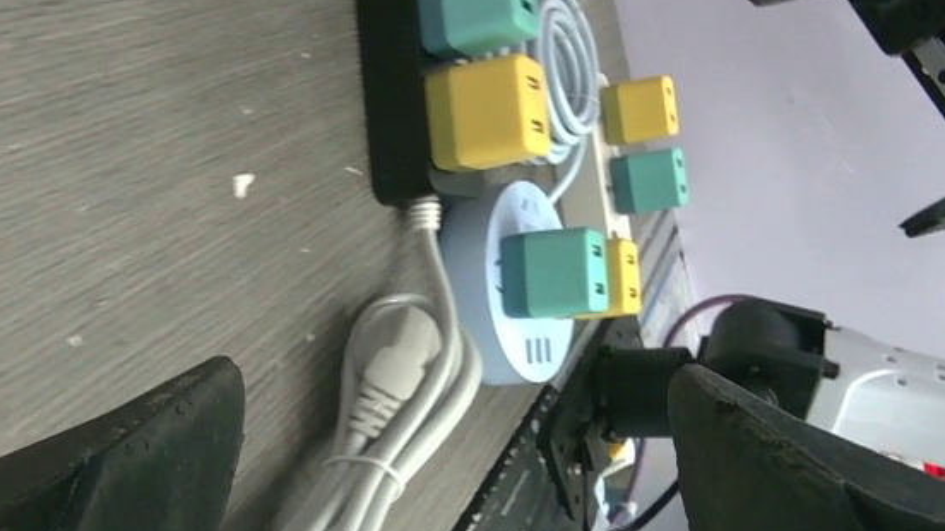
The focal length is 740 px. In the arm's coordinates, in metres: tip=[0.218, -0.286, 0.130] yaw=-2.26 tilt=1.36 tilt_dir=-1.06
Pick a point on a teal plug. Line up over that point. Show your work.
Teal plug: at (553, 261)
Where the gripper would land: (99, 405)
Error right in the picture ≈ 0.181 m
Error up in the picture ≈ 0.081 m
Picture right, in the arm's axes = (cos(yaw), sin(yaw)) = (cos(-2.26), sin(-2.26)) = (-0.636, -0.772)
Picture up, in the arm's axes = (-sin(yaw), cos(yaw)) = (0.772, -0.636)
Move = error right × picture right + error up × picture up = 0.181 × (-0.636, -0.772) + 0.081 × (0.772, -0.636) = (-0.053, -0.191) m
Goal = tip + move = (0.218, -0.286) + (-0.053, -0.191) = (0.165, -0.477) m
Distance to move = √((-0.053)² + (-0.191)²) = 0.198 m
Lined up to begin with (within 0.02 m)? 0.198 ≥ 0.02, so no
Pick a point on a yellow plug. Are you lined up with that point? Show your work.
Yellow plug: at (483, 95)
Where the gripper would land: (99, 405)
Error right in the picture ≈ 0.106 m
Error up in the picture ≈ 0.130 m
Picture right, in the arm's axes = (cos(yaw), sin(yaw)) = (cos(-2.26), sin(-2.26)) = (-0.636, -0.772)
Picture up, in the arm's axes = (-sin(yaw), cos(yaw)) = (0.772, -0.636)
Move = error right × picture right + error up × picture up = 0.106 × (-0.636, -0.772) + 0.130 × (0.772, -0.636) = (0.033, -0.165) m
Goal = tip + move = (0.218, -0.286) + (0.033, -0.165) = (0.251, -0.451) m
Distance to move = √(0.033² + (-0.165)²) = 0.168 m
Lined up (within 0.02 m)? 0.168 ≥ 0.02, so no
